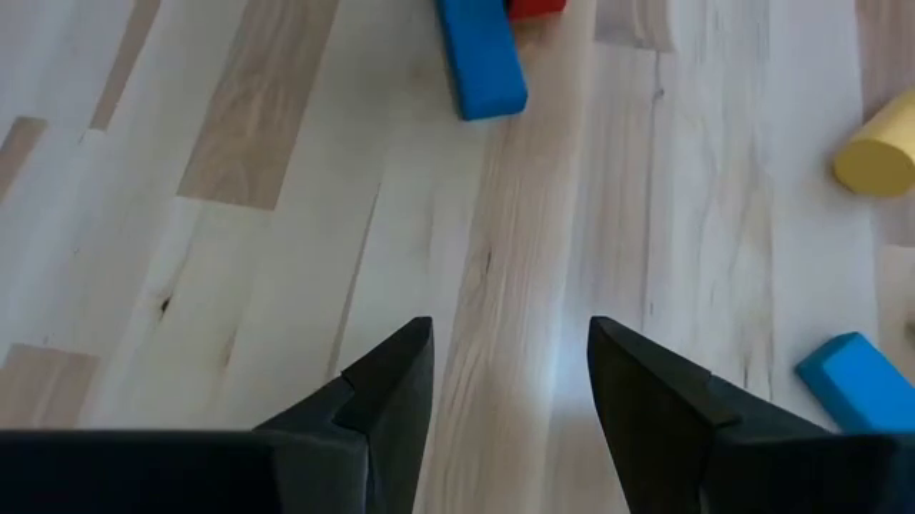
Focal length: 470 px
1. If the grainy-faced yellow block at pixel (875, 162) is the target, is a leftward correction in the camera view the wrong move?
Yes.
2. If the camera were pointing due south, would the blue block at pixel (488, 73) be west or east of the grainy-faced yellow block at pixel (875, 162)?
East.
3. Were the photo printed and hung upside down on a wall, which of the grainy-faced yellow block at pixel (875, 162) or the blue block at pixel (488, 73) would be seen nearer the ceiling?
The grainy-faced yellow block.
